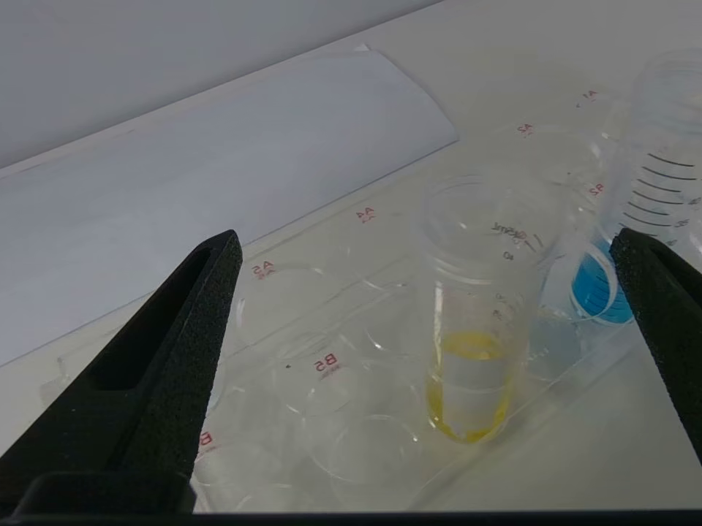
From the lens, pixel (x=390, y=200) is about 251 millimeters away.
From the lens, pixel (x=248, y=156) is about 269 millimeters away.
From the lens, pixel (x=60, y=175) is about 264 millimeters away.
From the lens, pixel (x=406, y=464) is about 183 millimeters away.
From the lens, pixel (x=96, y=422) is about 70 millimeters away.
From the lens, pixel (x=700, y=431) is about 80 millimeters away.
